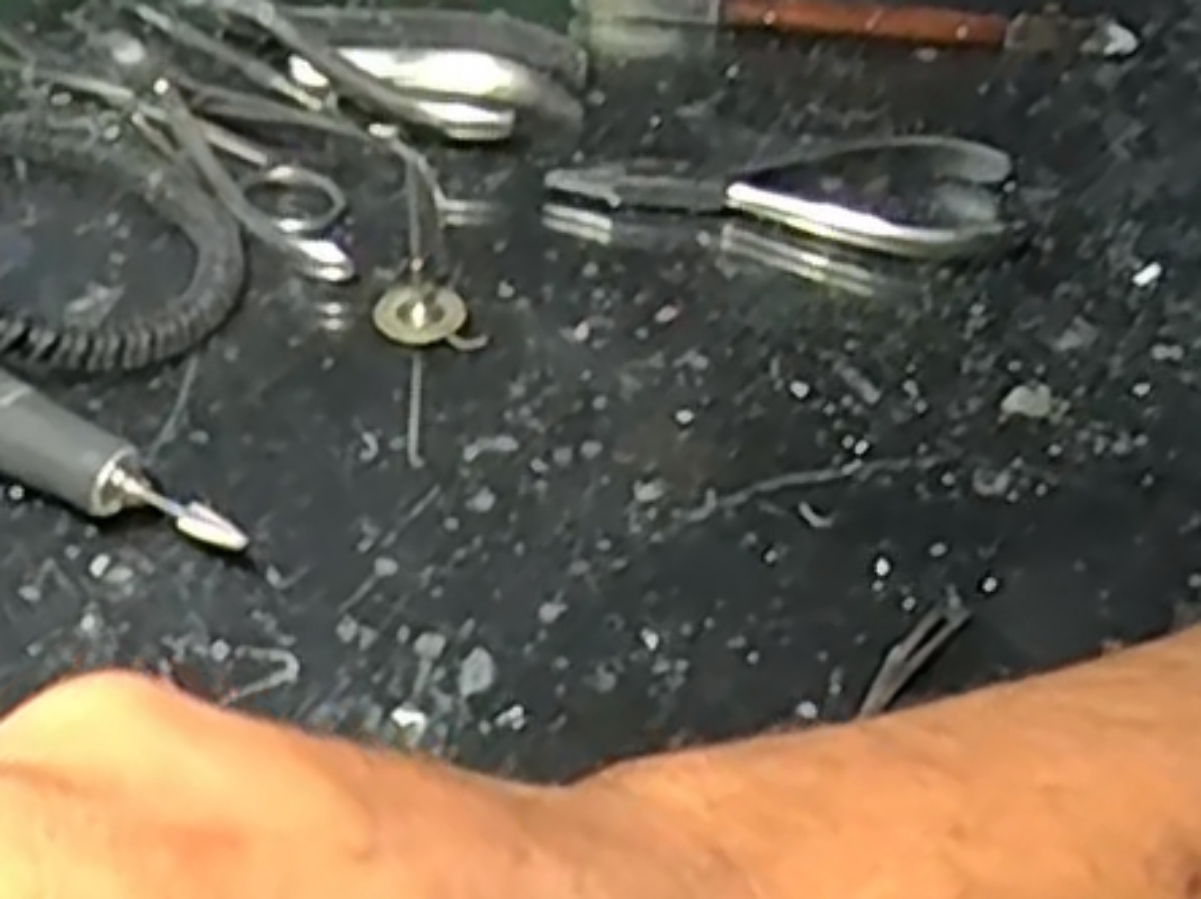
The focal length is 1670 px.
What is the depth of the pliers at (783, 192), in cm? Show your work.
Edge pixels: (543, 189), (1011, 189)
Actual size across the line of sight ≈ 12.7 cm
Size in pixels = 1011 - 543 = 468 px
Depth = focal length × actual size / size in pixels = 1670 × 12.7 / 468 = 45.3 cm
